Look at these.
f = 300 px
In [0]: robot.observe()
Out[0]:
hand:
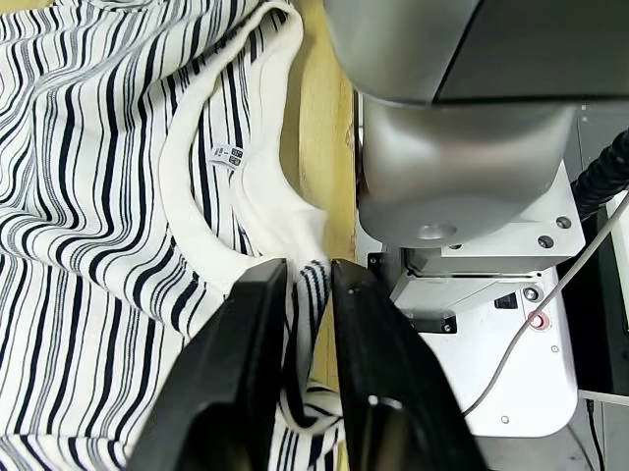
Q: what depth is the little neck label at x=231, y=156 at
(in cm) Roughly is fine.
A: Roughly 15 cm.
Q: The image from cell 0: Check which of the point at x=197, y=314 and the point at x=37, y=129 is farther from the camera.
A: The point at x=37, y=129 is the farther one.
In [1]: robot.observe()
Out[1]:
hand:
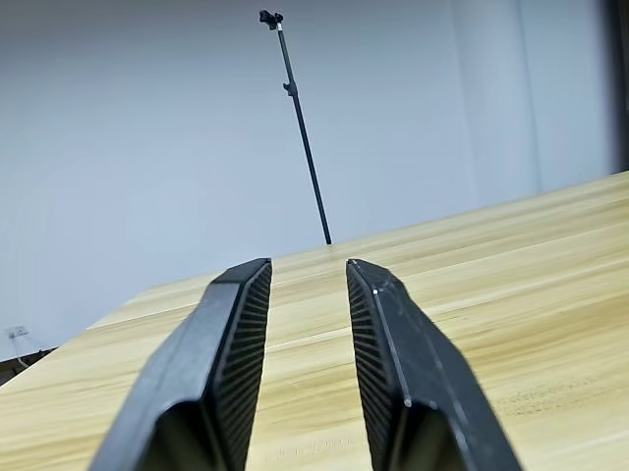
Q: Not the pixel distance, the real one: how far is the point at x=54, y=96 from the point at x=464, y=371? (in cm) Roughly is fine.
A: Roughly 184 cm.
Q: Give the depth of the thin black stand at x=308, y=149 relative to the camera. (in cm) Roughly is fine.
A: The camera is 93 cm from the thin black stand at x=308, y=149.
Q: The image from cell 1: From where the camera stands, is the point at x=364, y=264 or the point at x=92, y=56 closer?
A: Closer: the point at x=364, y=264
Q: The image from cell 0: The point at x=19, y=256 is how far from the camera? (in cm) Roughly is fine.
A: It's 14 cm away.
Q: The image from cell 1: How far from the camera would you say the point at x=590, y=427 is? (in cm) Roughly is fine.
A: Looks like 18 cm.
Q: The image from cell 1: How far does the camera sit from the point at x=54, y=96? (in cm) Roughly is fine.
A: Roughly 129 cm.
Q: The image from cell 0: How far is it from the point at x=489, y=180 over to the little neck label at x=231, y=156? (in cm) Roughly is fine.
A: About 12 cm.
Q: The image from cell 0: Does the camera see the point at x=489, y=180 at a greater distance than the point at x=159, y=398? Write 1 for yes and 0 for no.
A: 1
